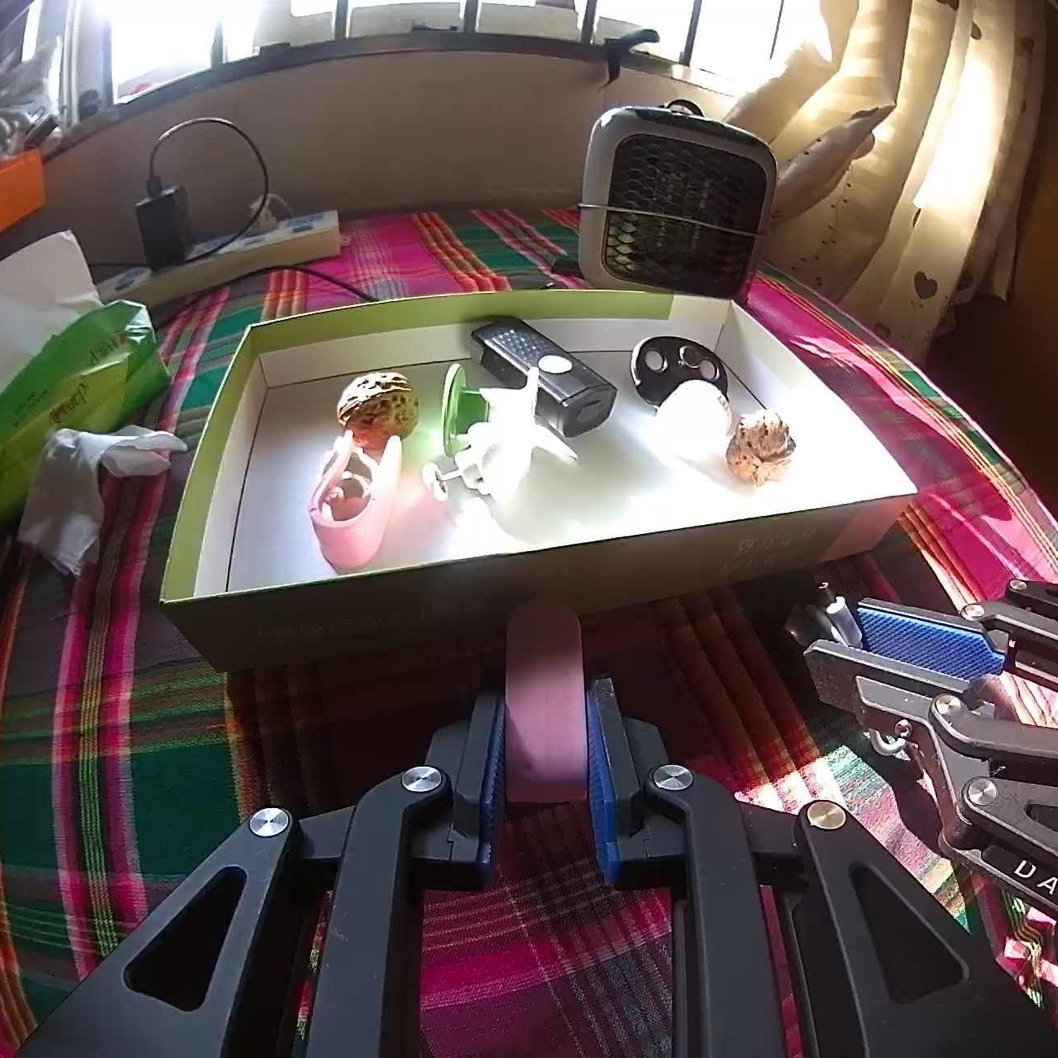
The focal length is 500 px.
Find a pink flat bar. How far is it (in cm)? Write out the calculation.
Position in the image: (544, 700)
Opposite edges: (505, 702), (584, 702)
Size in pixels = 584 - 505 = 79 px
Actual size: about 1.7 cm
Depth = focal length * actual size / size in pixels = 500 * 1.7 / 79 = 10.8 cm
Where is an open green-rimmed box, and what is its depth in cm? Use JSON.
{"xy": [381, 602], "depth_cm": 11.0}
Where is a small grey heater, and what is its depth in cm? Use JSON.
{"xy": [674, 203], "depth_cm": 23.3}
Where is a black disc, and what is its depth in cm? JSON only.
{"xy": [678, 370], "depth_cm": 20.5}
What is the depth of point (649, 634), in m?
0.145
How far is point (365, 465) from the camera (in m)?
0.152
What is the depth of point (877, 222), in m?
0.495
